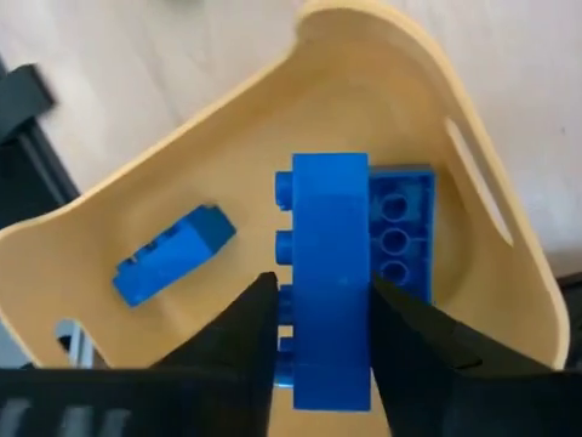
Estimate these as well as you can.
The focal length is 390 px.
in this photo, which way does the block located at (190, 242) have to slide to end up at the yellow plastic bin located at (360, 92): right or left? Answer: right
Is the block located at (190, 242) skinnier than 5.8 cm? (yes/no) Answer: Yes.
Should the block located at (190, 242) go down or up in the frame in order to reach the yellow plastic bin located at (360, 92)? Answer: up
